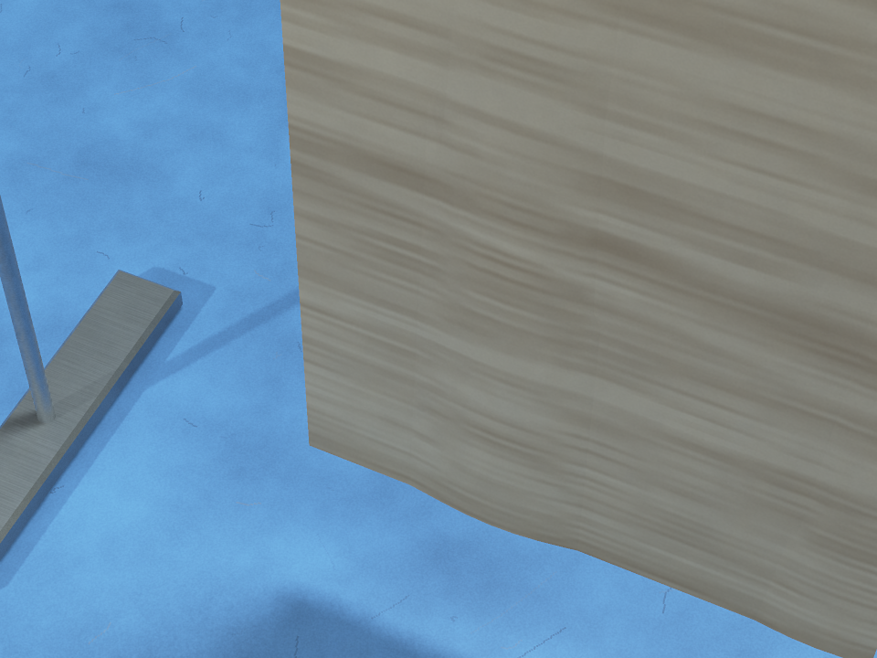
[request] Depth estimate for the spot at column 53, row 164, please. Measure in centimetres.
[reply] ~82.2 centimeters
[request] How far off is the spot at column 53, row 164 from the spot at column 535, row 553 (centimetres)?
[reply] ~29.5 centimeters
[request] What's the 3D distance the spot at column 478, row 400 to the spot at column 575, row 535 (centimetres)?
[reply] ~6.5 centimeters
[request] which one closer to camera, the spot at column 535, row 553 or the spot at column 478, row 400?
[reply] the spot at column 478, row 400
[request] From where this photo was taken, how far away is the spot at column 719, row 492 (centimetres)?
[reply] ~54.6 centimeters
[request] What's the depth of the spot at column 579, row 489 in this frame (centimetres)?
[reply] ~57.6 centimeters
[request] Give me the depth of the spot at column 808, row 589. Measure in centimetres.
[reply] ~55.9 centimeters
